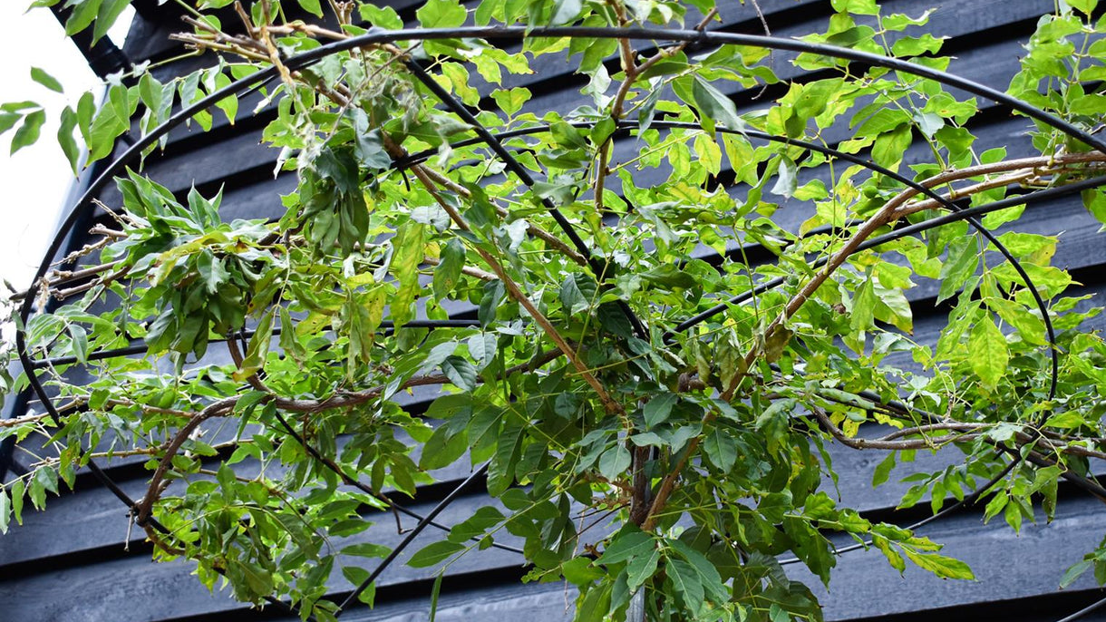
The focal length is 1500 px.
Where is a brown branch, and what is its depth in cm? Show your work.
Location: (173, 451)
Opposite edges: (137, 520), (224, 398)
Size in pixels = √((224 − 137)² + (520 − 398)²) = 150 px
Real size ≈ 15.7 cm
Depth = focal length × real size / size in pixels = 1500 × 15.7 / 150 = 157.0 cm
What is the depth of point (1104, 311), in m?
2.158
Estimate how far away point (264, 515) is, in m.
1.682
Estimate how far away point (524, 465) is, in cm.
142.6
